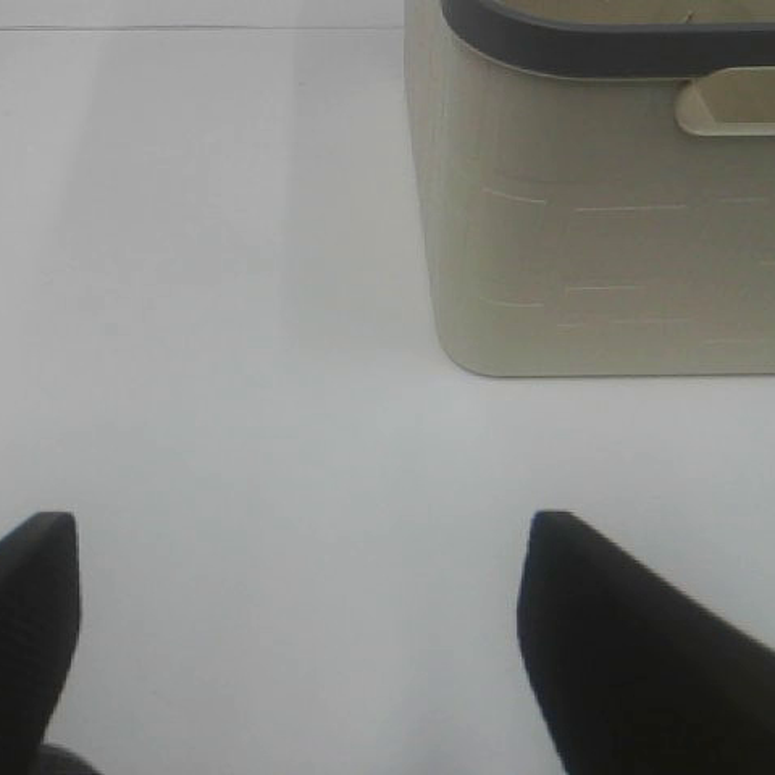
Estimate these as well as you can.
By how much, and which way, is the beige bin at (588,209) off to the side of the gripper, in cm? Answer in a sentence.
It comes to 11.4 centimeters right.
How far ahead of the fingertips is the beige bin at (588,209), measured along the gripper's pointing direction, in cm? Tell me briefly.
The beige bin at (588,209): 20.6 centimeters.
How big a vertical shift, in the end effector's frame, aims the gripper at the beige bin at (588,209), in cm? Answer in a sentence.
It's 1.6 centimeters up.
